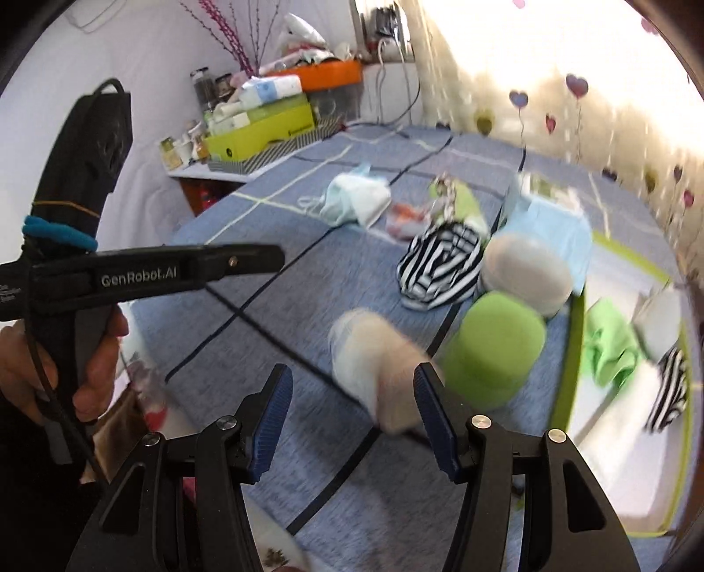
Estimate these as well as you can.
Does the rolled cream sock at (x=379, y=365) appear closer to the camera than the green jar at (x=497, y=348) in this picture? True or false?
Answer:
false
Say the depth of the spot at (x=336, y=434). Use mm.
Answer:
158 millimeters
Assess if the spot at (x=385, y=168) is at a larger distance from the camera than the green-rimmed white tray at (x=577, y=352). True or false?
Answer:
true
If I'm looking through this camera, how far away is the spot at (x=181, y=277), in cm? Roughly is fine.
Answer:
10 centimeters
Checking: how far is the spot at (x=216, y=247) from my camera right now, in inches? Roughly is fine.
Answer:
5 inches
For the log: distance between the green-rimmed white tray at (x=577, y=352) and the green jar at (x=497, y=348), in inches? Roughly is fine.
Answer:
3 inches
